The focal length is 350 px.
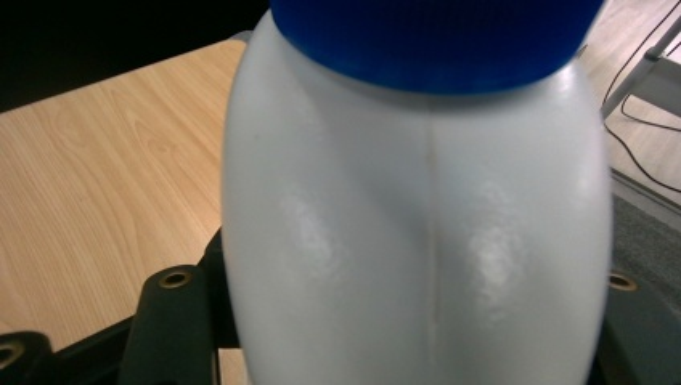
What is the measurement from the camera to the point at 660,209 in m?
1.185

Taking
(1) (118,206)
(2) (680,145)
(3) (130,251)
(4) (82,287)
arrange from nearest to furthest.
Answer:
(4) (82,287) → (3) (130,251) → (1) (118,206) → (2) (680,145)

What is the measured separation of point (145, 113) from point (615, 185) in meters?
1.477

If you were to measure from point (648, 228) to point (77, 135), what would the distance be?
1.507 m

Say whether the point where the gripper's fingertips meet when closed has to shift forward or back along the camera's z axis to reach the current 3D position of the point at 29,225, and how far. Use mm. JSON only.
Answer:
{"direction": "forward", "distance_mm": 204}

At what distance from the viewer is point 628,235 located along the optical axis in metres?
1.110

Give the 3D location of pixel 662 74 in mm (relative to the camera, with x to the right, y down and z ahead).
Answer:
(1004, -366, 1081)

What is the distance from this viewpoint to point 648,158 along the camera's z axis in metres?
1.347

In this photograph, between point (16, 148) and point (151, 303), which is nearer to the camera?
point (151, 303)

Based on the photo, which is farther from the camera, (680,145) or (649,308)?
(680,145)

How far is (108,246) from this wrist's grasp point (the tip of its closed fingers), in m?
0.295

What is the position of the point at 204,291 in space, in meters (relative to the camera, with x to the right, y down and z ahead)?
(-0.028, 0.021, 0.072)

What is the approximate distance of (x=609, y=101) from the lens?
1210 millimetres

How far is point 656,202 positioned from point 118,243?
1.575m

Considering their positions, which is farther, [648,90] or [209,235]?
[648,90]

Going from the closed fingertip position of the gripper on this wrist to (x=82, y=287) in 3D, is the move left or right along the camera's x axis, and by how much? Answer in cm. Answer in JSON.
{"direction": "left", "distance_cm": 22.0}

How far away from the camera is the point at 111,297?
11.06 inches

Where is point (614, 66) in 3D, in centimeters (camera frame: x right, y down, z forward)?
(135.2, -62.0, 170.7)

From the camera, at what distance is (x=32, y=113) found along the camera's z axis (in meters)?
0.408

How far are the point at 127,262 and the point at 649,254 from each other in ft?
4.531

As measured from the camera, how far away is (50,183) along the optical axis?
0.346 meters

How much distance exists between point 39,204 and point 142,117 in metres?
0.142

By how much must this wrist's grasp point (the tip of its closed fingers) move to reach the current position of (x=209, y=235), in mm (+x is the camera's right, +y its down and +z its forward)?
(-130, 33, 211)

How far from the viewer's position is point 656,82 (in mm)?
1098

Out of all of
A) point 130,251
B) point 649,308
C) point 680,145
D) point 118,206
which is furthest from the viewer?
point 680,145

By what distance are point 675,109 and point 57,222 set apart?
156.4 centimetres

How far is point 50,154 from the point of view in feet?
1.213
